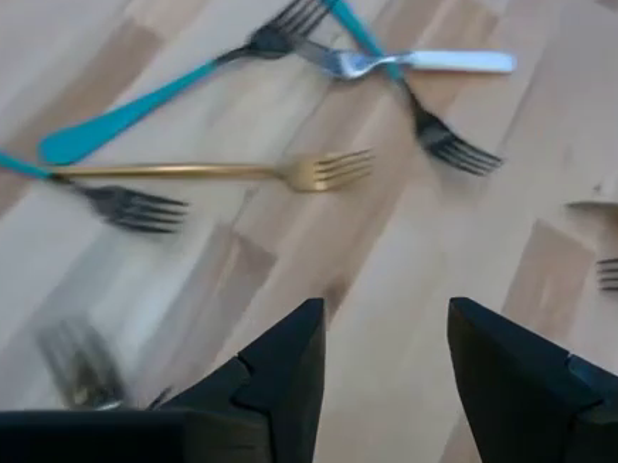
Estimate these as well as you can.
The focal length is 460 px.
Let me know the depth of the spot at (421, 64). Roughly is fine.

0.32 metres

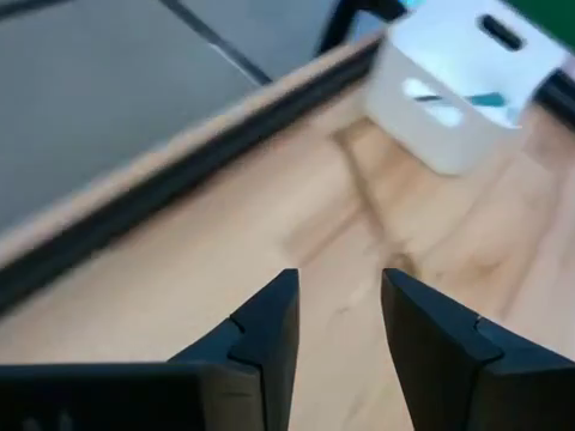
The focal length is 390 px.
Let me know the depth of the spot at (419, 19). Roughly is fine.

0.36 metres

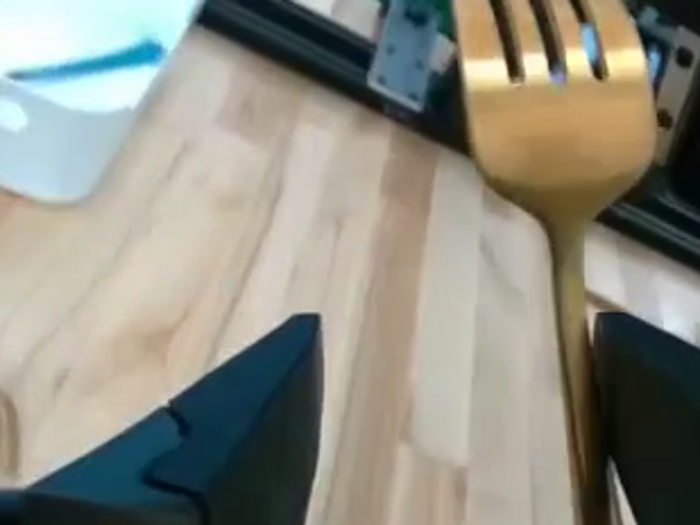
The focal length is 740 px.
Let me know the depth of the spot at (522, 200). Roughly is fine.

0.10 metres

